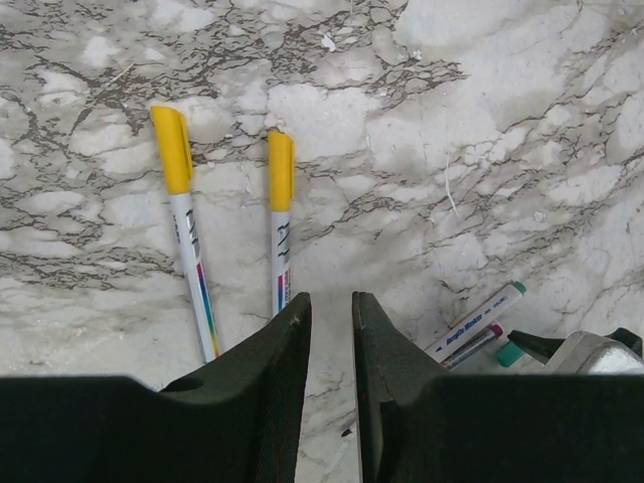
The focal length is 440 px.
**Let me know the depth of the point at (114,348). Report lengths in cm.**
23.5

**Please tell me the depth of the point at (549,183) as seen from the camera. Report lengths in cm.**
30.5

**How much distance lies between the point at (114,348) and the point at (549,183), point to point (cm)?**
29.9

